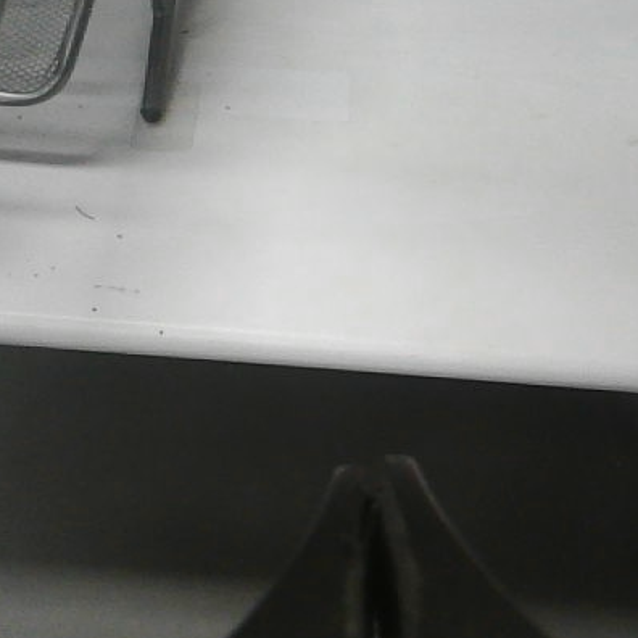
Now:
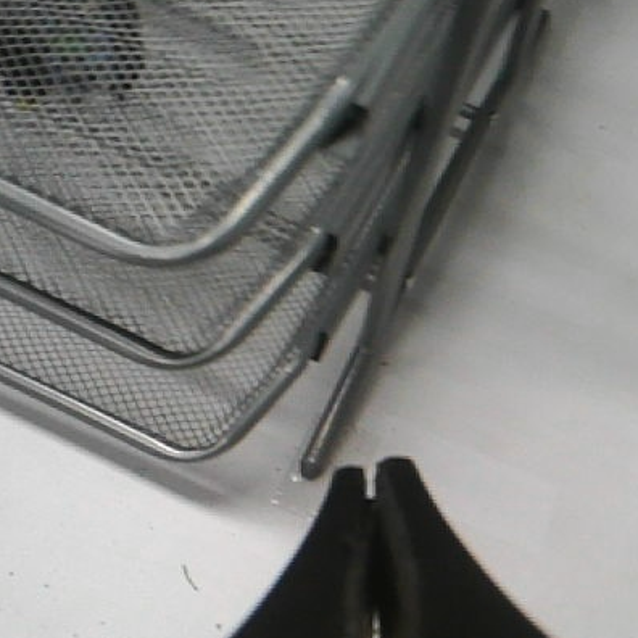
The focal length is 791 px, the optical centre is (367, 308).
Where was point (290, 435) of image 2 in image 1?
[129, 101]
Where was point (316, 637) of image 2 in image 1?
on the gripper
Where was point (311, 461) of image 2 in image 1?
[148, 107]
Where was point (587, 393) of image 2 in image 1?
[351, 5]
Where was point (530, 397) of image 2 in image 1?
[308, 20]
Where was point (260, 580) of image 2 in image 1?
[140, 199]
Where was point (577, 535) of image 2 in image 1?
[370, 99]
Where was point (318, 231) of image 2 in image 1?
out of view
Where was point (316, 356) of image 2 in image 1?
out of view
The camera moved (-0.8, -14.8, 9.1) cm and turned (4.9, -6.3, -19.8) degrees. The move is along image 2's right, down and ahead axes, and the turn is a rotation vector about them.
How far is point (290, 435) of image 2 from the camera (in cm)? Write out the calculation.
Match in image 1: (129, 101)
Lens distortion: small
With the camera's turn undone = (129, 101) rotated by (-4.9, 6.3, 19.8) degrees = (292, 124)
Shift in y = 124 − 435 = -311 px
Pixels from centre = 124 − 308 = -184 px
Depth = (focal length × move down − pixels from centre × move ahead) ÷ shift = (791 × (-14.8) − (-184) × 9.1) ÷ (-311) = (-11706.8 − (-1674.4)) ÷ (-311) = -10032.4 ÷ (-311) = 32.3 cm
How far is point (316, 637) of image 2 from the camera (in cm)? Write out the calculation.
Match in image 1: it moves with the camera, so can't triangulate
Depth by eye ≈ 7.0 cm
